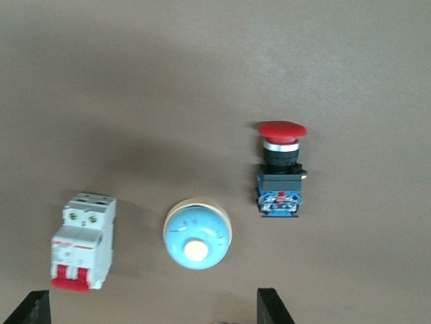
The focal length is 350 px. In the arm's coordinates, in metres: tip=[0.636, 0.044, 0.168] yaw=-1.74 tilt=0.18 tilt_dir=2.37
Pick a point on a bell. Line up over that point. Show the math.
Bell: at (197, 234)
Spot straight below the gripper: (182, 182)
Gap right in the picture ≈ 0.014 m
Gap up in the picture ≈ -0.035 m
Picture right, in the arm's axes = (cos(yaw), sin(yaw)) = (cos(-1.74), sin(-1.74)) = (-0.168, -0.986)
Picture up, in the arm's axes = (-sin(yaw), cos(yaw)) = (0.986, -0.168)
Move = gap right × picture right + gap up × picture up = 0.014 × (-0.168, -0.986) + (-0.035) × (0.986, -0.168) = (-0.037, -0.008) m
Goal = tip + move = (0.636, 0.044) + (-0.037, -0.008) = (0.599, 0.036) m
Length of the move = √((-0.037)² + (-0.008)²) = 0.038 m
Lined up to begin with (within 0.02 m)? 0.038 ≥ 0.02, so no
